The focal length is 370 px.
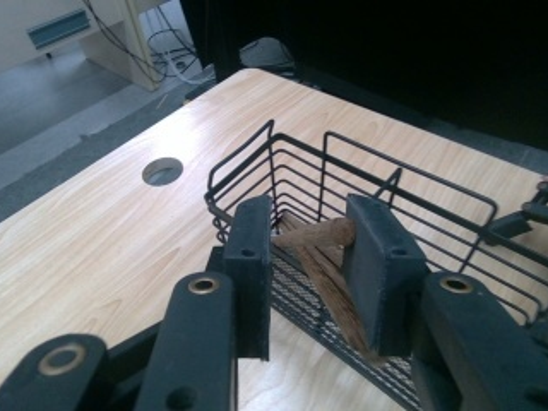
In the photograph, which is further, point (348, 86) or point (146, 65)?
point (146, 65)

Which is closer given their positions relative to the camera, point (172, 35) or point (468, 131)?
point (468, 131)

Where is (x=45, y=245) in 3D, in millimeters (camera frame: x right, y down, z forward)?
(-238, 42, 382)

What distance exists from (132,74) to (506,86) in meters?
1.49

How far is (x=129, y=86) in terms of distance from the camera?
5.691 feet

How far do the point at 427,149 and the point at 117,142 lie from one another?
51.16 inches

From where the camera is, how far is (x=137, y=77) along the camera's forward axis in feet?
5.57

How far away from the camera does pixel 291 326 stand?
1.028 ft

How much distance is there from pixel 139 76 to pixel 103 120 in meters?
0.28

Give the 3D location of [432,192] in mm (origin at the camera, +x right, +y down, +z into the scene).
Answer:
(172, -14, 403)

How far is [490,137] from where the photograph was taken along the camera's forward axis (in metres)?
1.22

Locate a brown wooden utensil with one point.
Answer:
(324,264)

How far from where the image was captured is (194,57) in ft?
6.20

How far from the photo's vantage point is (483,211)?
38.3 cm

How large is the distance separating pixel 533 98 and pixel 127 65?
157.0 cm

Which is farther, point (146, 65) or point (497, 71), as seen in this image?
point (146, 65)

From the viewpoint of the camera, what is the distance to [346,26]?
49.41 inches

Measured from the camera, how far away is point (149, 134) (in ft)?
1.64
